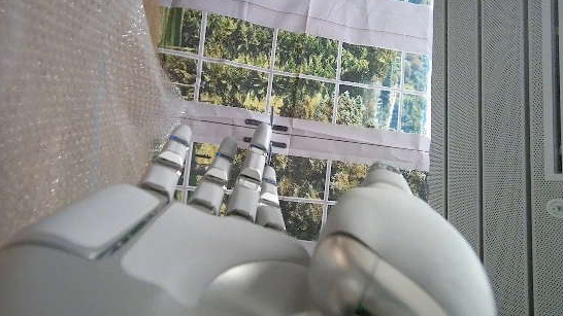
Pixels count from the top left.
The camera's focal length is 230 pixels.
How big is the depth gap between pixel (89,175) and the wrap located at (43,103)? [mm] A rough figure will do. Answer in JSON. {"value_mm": 87}
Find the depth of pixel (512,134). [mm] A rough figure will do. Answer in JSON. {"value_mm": 1113}
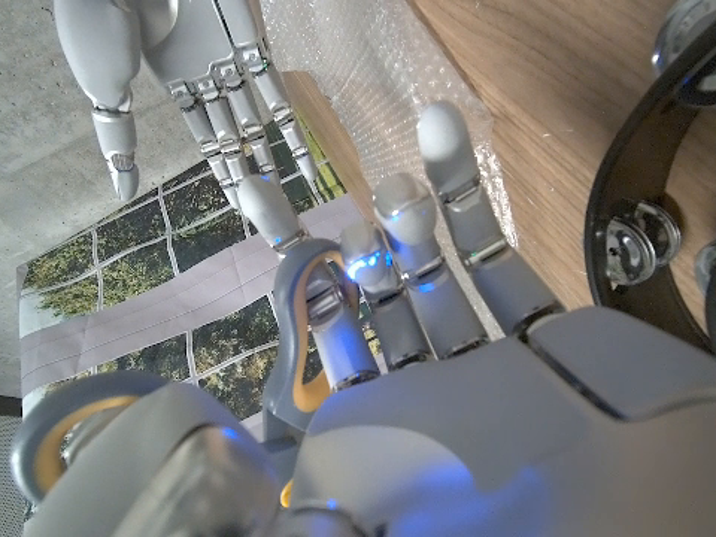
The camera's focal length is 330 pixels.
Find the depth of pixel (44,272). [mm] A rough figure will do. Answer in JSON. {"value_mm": 852}
